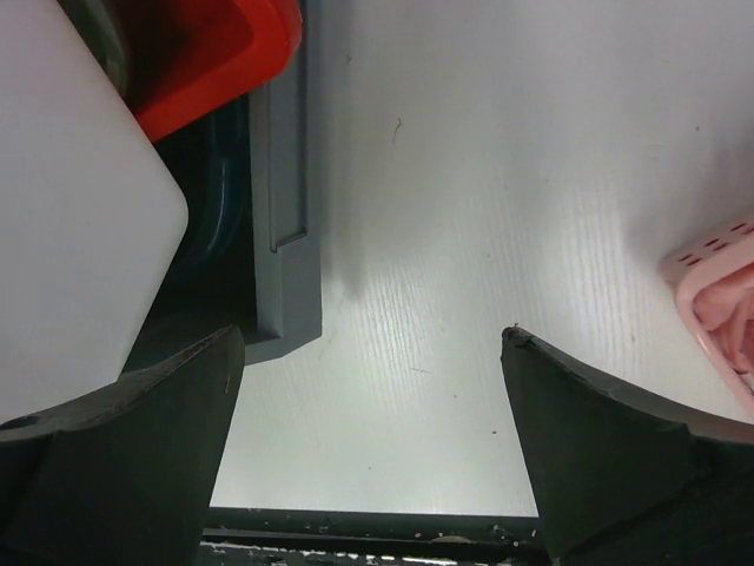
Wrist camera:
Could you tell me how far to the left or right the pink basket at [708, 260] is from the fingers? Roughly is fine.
Roughly 16 cm to the right for the pink basket at [708, 260].

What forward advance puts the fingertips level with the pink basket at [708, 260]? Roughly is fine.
I'd say 6 cm.

